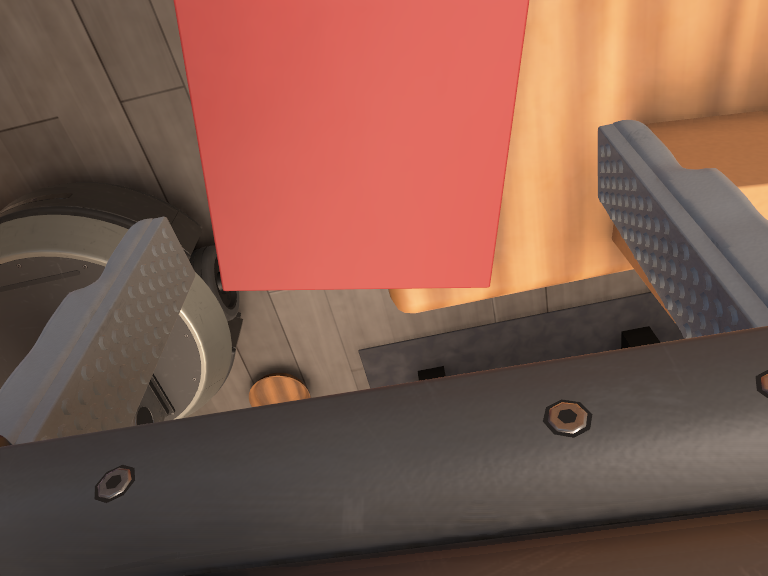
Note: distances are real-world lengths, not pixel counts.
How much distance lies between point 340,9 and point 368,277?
198 mm

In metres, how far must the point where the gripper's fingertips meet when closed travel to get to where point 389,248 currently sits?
0.304

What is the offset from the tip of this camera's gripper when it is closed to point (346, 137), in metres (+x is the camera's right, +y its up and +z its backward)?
(-0.025, 0.084, -0.253)

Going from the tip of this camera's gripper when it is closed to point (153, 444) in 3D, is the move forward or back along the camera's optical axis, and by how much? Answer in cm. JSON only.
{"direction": "back", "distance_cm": 8.2}

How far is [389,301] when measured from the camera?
1.401m

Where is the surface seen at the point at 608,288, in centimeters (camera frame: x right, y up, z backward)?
(54.7, -0.1, -140.7)

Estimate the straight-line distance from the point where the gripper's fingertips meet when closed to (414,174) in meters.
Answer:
0.278

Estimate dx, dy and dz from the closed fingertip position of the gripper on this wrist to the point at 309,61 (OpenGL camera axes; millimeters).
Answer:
(-47, 125, -224)

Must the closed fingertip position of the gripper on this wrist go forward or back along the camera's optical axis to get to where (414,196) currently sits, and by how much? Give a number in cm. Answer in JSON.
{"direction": "forward", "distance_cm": 28.0}

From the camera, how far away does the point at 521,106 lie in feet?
1.401

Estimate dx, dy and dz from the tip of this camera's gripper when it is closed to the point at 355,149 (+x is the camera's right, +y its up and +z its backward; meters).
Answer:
(-0.019, 0.077, -0.258)

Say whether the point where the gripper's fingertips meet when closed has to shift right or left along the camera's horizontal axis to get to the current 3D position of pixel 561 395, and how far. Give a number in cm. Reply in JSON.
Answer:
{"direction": "right", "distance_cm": 2.0}

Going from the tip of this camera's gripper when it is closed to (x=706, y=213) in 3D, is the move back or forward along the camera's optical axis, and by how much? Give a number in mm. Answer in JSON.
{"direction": "back", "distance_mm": 51}

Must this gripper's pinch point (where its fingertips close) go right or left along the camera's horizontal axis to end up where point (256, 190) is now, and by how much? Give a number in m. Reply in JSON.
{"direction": "left", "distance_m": 0.092}

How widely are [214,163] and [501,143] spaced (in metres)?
0.204

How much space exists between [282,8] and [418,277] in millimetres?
219

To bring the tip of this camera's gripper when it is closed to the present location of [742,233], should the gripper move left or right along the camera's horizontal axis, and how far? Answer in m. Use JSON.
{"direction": "right", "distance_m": 0.060}

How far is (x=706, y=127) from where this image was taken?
0.419m

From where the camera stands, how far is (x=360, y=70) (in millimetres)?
379

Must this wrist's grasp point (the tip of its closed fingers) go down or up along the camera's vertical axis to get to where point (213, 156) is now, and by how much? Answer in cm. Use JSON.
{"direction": "up", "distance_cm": 7.1}
